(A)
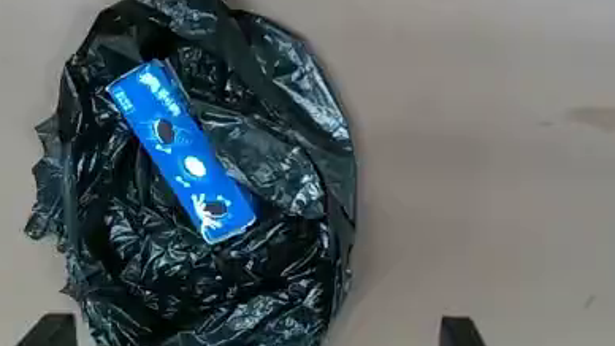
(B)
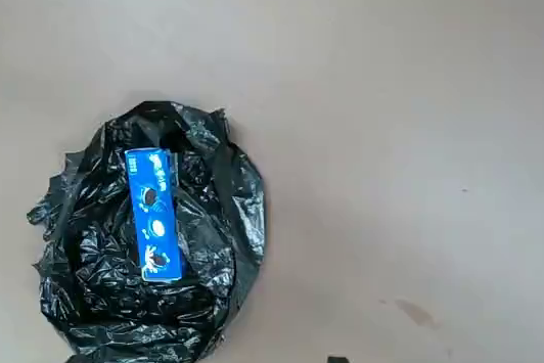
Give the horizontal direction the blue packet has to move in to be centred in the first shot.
right
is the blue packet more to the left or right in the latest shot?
left
